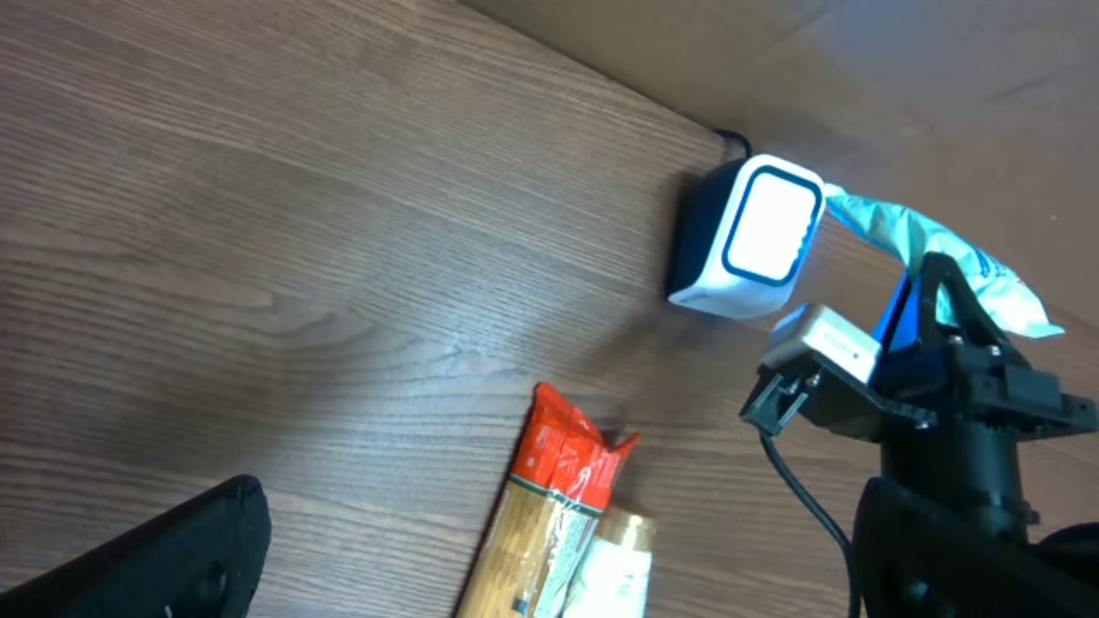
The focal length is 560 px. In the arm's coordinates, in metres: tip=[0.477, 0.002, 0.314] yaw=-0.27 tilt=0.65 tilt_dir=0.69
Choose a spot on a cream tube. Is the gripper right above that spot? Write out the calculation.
Cream tube: pixel (608, 591)
Going straight down, the gripper lands at: (366, 386)
Offset right in the picture ≈ 0.166 m
Offset up in the picture ≈ -0.148 m
Picture right, in the arm's axes = (cos(yaw), sin(yaw)) = (cos(-0.27), sin(-0.27)) = (0.964, -0.267)
Picture up, in the arm's axes = (-sin(yaw), cos(yaw)) = (0.267, 0.964)
Move = offset right × picture right + offset up × picture up = 0.166 × (0.964, -0.267) + (-0.148) × (0.267, 0.964) = (0.121, -0.187) m
Target = tip + move = (0.477, 0.002) + (0.121, -0.187) = (0.598, -0.185) m
Distance to move = √(0.121² + (-0.187)²) = 0.223 m
Lined up (within 0.02 m)? 0.223 ≥ 0.02, so no
